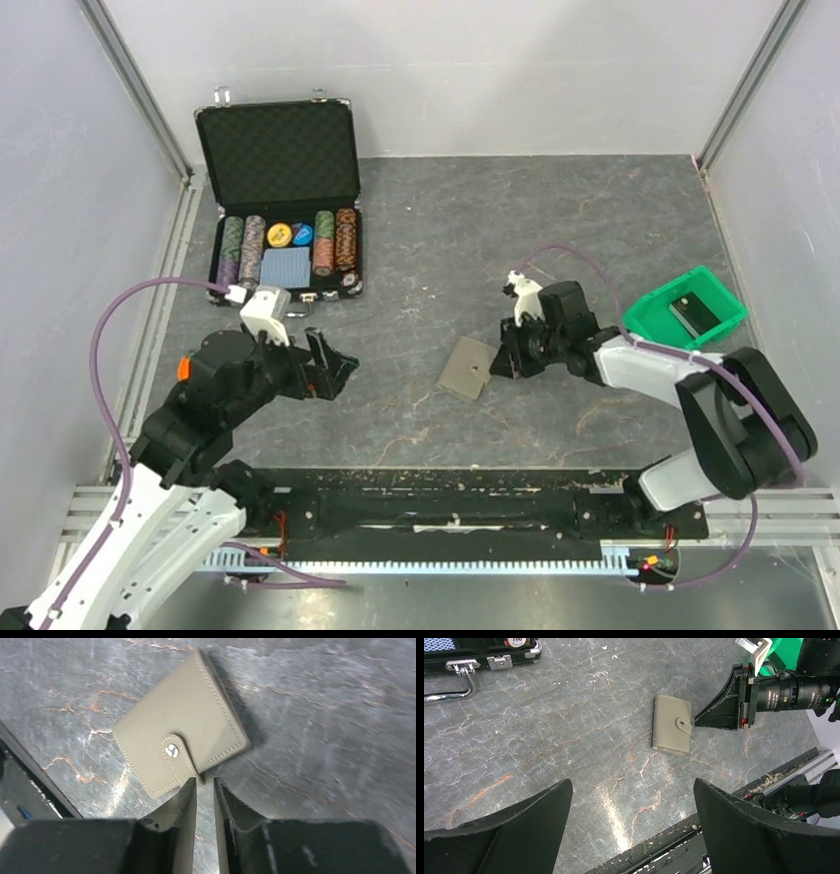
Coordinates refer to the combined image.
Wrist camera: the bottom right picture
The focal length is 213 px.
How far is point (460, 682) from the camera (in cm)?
28.6
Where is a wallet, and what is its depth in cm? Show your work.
Pixel: (671, 725)
Edges: (670, 752), (674, 697)
Apparent size = √((674 - 670)² + (752 - 697)²) = 55 px
Physical size ≈ 11.2 cm
Distance = focal length · physical size / apparent size = 213 · 11.2 / 55 = 43.4 cm
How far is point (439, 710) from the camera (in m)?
0.27
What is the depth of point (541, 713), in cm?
32.3
